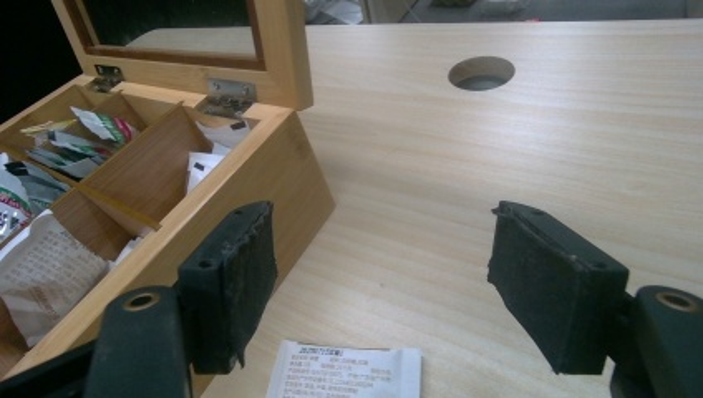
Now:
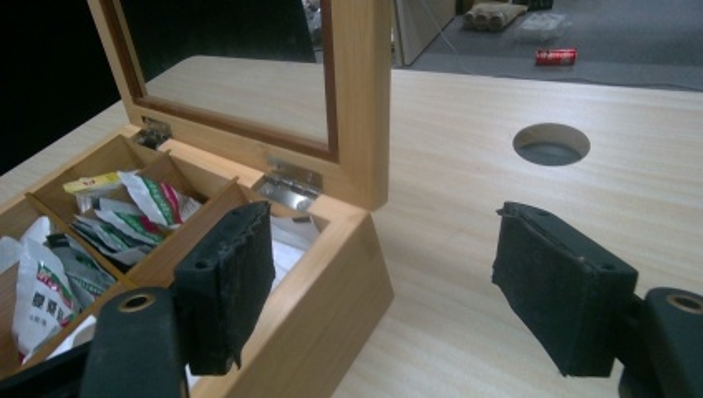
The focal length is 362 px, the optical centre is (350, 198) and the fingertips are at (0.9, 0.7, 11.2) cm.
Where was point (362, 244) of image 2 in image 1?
[291, 141]
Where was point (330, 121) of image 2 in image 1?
[254, 33]
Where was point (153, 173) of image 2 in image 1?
[107, 111]
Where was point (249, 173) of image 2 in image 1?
[193, 97]
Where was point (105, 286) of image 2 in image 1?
[62, 198]
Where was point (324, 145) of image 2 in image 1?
[252, 55]
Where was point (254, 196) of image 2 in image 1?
[198, 116]
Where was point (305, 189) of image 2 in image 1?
[242, 102]
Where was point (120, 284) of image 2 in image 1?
[74, 188]
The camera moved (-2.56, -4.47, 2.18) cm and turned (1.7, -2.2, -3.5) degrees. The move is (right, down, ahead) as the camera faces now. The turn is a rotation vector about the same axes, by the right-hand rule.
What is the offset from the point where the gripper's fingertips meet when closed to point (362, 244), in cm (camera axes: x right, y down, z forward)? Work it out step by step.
In image 1: (291, 141)
Lens distortion: small
Corrected for the turn = (291, 141) rotated by (-1.7, 2.2, 3.5) degrees = (309, 149)
Disparity in y = 149 − 244 = -95 px
Pixels from centre = 149 − 198 = -49 px
Depth = (focal length × move down − pixels from centre × move ahead) / disparity = (362 × (-4.47) − (-49) × 2.18) / (-95) = (-1618.14 − (-106.82)) / (-95) = -1511.32 / (-95) = 15.9 cm
Right of the camera = (x − centre x) × depth / focal length = (362 − 350) × 15.9 / 362 = 0.5 cm
Down from the camera = (y − centre y) × depth / focal length = (244 − 198) × 15.9 / 362 = 2.0 cm
From the fingertips = (right, down, depth) − fingertips = (0.5, 2.0, 15.9) − (0.9, 0.7, 11.2) = (-0.4, 1.3, 4.7) cm
Is that point where the fingertips would close? no
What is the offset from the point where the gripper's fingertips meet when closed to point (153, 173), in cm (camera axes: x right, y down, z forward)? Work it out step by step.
In image 1: (107, 111)
Lens distortion: small
Corrected for the turn = (107, 111) rotated by (-1.7, 2.2, 3.5) degrees = (133, 110)
Disparity in y = 110 − 173 = -63 px
Pixels from centre = 110 − 198 = -88 px
Depth = (focal length × move down − pixels from centre × move ahead) / disparity = (362 × (-4.47) − (-88) × 2.18) / (-63) = (-1618.14 − (-191.84)) / (-63) = -1426.3 / (-63) = 22.6 cm
Right of the camera = (x − centre x) × depth / focal length = (153 − 350) × 22.6 / 362 = -12.3 cm
Down from the camera = (y − centre y) × depth / focal length = (173 − 198) × 22.6 / 362 = -1.6 cm
From the fingertips = (right, down, depth) − fingertips = (-12.3, -1.6, 22.6) − (0.9, 0.7, 11.2) = (-13.2, -2.3, 11.4) cm
Is that point where the fingertips would close? no
